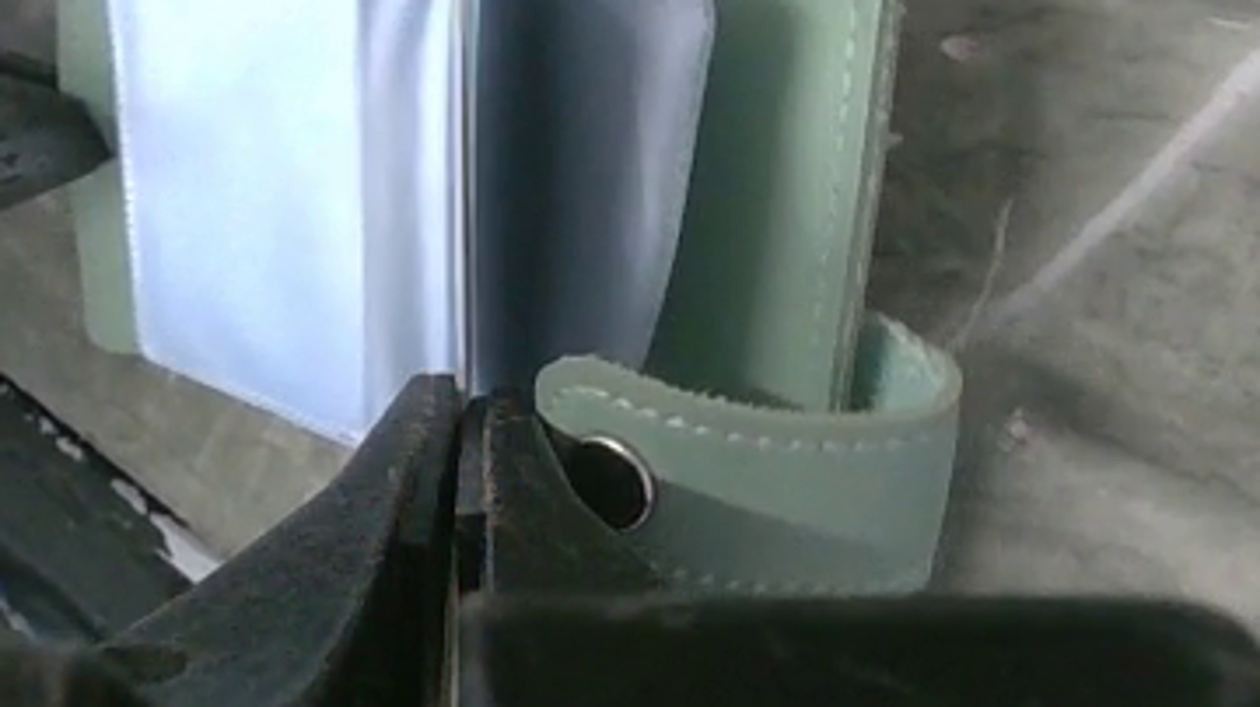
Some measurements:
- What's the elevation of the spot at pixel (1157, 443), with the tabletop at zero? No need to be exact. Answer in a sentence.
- It's 0mm up.
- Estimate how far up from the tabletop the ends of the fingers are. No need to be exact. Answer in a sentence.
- The tips are 41mm up.
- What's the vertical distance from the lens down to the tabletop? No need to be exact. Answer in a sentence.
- The camera is at 142mm.
